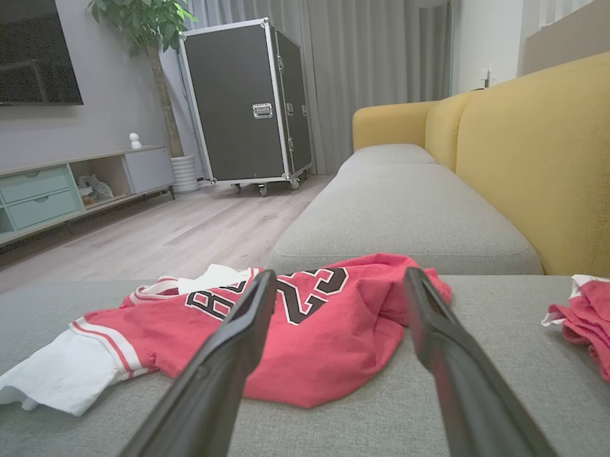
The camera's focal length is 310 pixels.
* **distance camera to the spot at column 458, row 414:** 58 mm
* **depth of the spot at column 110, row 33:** 2869 mm
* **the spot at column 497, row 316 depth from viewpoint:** 303 mm
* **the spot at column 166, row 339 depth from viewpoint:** 310 mm
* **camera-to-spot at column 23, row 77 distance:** 2136 mm
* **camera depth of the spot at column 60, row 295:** 507 mm
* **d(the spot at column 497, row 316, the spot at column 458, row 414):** 303 mm
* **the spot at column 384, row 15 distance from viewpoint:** 3097 mm
